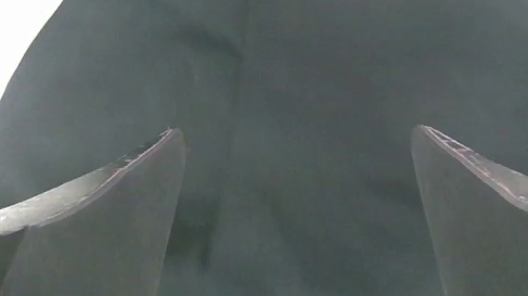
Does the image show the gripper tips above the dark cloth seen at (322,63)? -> No
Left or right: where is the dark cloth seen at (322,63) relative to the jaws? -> Right
